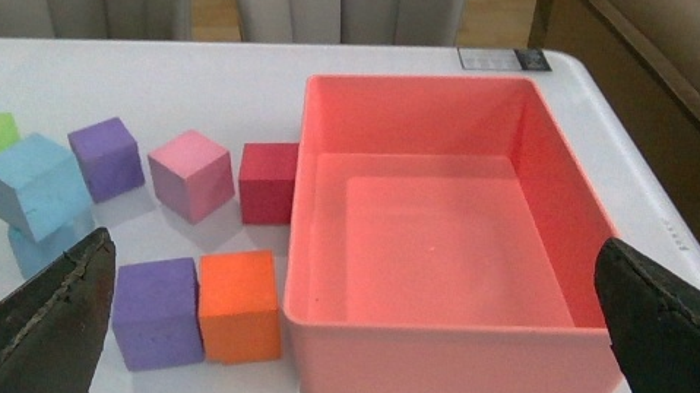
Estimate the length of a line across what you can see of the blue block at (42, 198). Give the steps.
Physical size ≈ 8.4 cm
Edge pixels: (14, 145), (59, 229)
Size in the image = √((59 - 14)² + (229 - 145)²) = 95 px
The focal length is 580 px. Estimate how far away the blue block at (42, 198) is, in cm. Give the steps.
Depth = focal length × physical size / size in the image = 580 × 8.4 / 95 = 51.3 cm
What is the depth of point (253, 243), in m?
0.576
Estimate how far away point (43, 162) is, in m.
0.501
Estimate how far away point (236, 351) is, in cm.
45.3
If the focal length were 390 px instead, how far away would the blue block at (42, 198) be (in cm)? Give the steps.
Depth = focal length × physical size / size in the image = 390 × 8.4 / 95 = 34.5 cm
